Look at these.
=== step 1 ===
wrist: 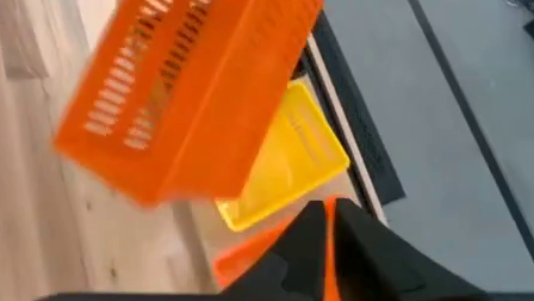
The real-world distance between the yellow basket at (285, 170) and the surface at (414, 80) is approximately 164 centimeters.
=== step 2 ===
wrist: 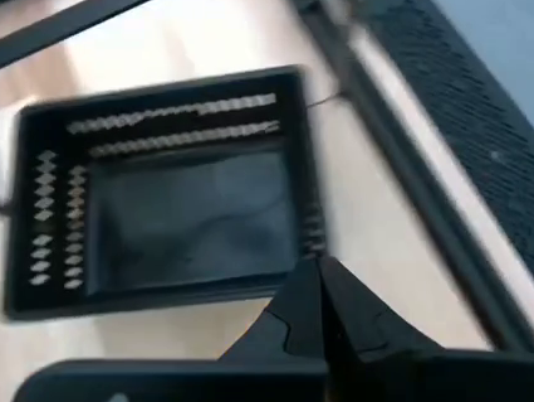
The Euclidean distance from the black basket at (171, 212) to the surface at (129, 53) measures 17 centimeters.
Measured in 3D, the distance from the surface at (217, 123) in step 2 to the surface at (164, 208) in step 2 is 7 centimeters.
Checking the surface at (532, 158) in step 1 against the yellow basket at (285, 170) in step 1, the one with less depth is the yellow basket at (285, 170) in step 1.
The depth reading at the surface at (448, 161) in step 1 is 176 centimeters.
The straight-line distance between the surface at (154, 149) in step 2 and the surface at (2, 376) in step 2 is 19 centimeters.
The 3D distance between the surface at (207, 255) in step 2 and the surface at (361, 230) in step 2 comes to 11 centimeters.
